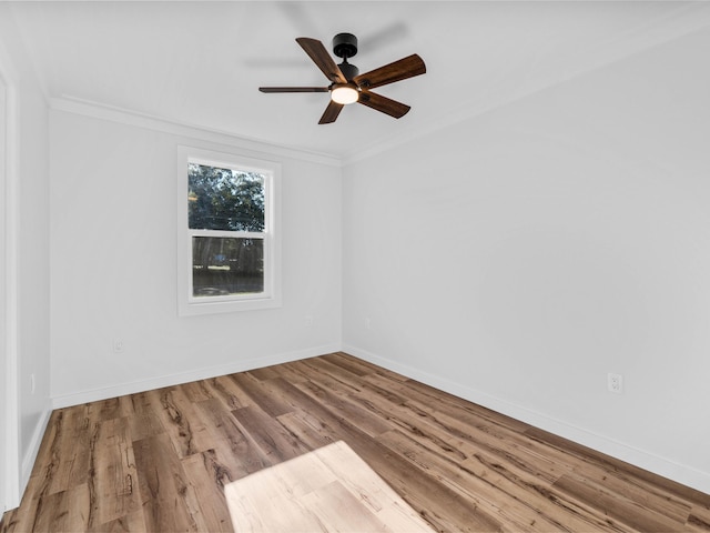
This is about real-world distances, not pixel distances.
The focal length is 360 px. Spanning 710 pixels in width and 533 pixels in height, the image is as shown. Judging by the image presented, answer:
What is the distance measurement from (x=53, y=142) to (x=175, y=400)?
7.48ft

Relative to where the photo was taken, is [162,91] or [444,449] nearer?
[444,449]

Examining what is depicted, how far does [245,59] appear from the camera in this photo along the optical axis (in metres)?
2.30

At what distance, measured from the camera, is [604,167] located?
2230mm

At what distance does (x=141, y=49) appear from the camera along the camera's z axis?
2.20m

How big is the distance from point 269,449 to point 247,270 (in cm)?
207

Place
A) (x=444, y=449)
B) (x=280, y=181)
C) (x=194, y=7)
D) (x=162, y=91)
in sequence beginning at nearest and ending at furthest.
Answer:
(x=194, y=7), (x=444, y=449), (x=162, y=91), (x=280, y=181)

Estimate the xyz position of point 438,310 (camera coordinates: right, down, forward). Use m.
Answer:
(0.78, 0.41, 3.33)

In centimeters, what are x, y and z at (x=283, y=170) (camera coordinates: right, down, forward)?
(-81, -109, 408)

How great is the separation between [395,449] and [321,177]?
3.15 meters

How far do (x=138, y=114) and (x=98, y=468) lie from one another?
8.96 feet

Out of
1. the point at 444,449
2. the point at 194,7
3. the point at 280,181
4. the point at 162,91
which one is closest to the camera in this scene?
the point at 194,7

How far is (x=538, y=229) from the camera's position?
102 inches

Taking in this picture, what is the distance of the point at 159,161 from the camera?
3.29 metres

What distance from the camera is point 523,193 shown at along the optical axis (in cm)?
267

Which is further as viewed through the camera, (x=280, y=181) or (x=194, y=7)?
(x=280, y=181)

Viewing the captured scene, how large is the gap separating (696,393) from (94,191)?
14.2 feet

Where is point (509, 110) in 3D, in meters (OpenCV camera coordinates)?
(1.18, -1.19, 2.73)

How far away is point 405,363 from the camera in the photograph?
3688 millimetres

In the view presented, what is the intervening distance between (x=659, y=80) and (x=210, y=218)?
3617 millimetres

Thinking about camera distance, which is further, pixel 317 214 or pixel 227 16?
pixel 317 214

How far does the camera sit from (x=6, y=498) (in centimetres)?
169

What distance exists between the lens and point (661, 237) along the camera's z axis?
2012 millimetres
